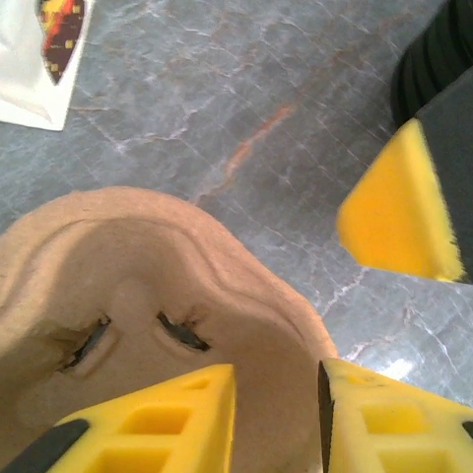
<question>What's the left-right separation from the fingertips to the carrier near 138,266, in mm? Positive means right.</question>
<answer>-38</answer>
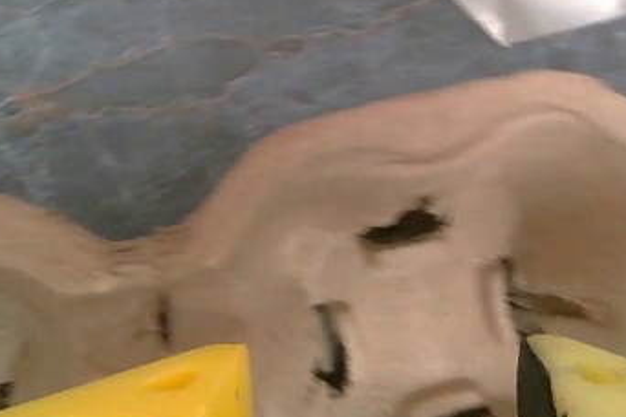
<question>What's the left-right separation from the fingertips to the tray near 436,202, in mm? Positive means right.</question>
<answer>11</answer>
